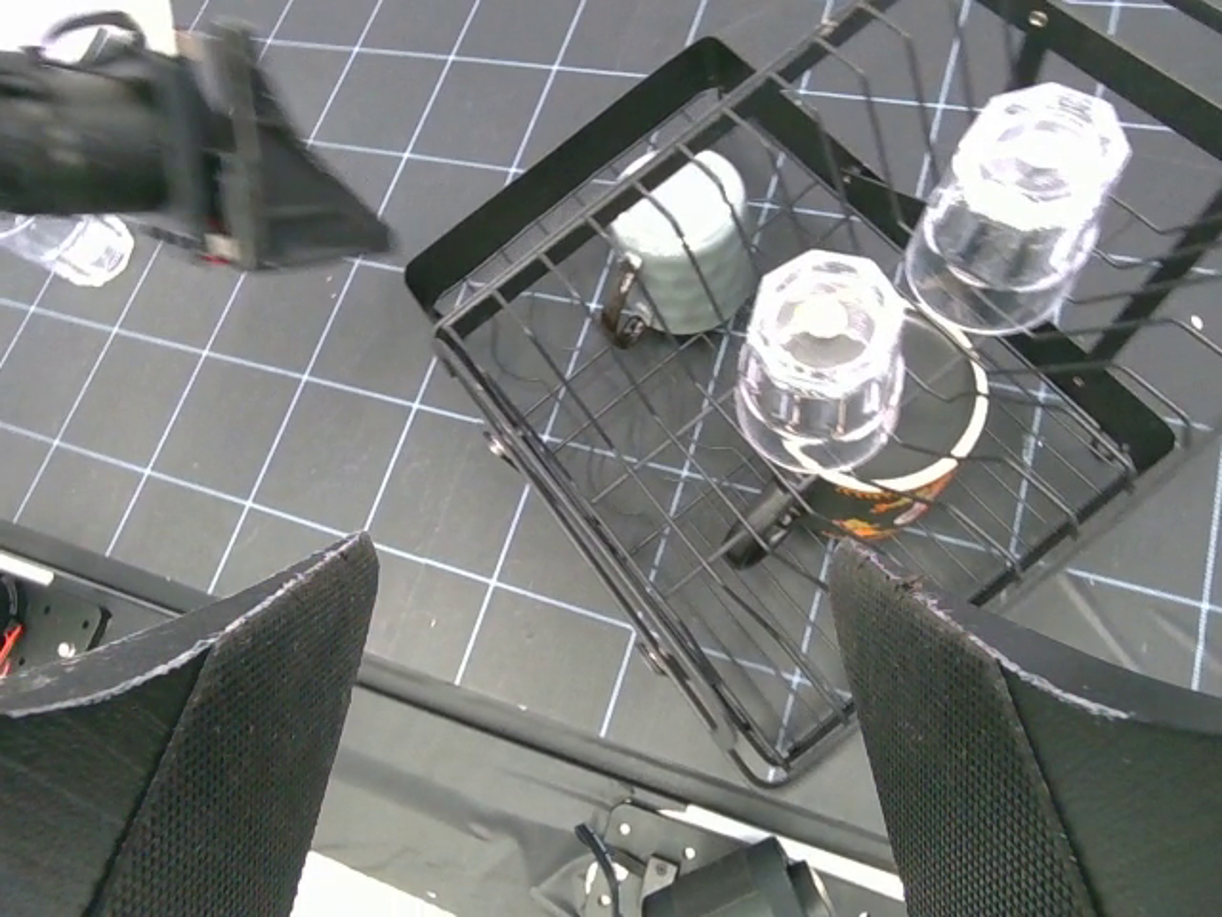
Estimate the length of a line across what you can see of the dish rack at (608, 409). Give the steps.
Actual size ≈ 27.0 cm
Edge pixels: (573, 541), (1173, 74)
Size in pixels = sqrt((1173 - 573)^2 + (541 - 74)^2) = 760 px
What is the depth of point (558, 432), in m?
0.537
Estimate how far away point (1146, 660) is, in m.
0.420
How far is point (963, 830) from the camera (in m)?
0.093
